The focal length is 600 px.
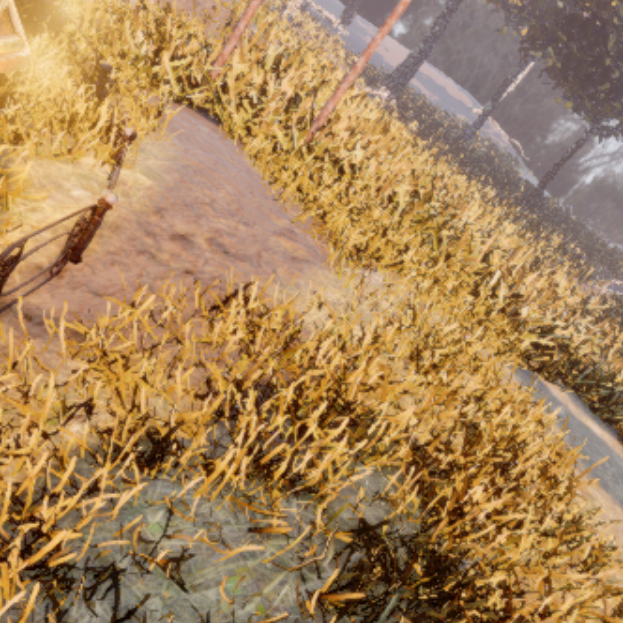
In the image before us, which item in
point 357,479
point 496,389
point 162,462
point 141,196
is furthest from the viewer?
point 141,196

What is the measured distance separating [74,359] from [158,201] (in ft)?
9.24

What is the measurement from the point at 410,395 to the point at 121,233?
3.39m

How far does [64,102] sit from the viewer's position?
303 inches

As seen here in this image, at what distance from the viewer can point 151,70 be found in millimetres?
10906

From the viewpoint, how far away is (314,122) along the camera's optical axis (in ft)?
37.5

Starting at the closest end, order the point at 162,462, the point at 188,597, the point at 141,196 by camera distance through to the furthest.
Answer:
the point at 188,597 < the point at 162,462 < the point at 141,196

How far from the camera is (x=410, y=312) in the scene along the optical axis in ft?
25.8

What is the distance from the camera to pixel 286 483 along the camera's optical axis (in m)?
4.15

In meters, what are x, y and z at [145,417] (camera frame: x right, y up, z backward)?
(-1.16, -0.76, -4.08)

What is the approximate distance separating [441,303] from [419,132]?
40.3 meters

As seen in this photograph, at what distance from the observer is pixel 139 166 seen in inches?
303

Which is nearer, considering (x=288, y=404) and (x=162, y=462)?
(x=162, y=462)

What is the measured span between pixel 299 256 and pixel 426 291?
1.86 metres

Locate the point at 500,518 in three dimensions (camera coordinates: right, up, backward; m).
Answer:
(1.52, -1.69, -4.70)

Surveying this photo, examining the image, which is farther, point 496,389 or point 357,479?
point 496,389

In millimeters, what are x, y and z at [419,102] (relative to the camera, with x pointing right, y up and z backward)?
(10126, 19222, -61568)

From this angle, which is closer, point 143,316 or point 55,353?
point 55,353

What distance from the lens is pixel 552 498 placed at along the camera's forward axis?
5.65 meters

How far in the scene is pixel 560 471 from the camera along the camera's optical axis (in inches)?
230

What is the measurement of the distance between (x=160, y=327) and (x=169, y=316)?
158 mm

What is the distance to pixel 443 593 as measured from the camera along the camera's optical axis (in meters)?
3.87

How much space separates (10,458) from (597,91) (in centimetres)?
4037
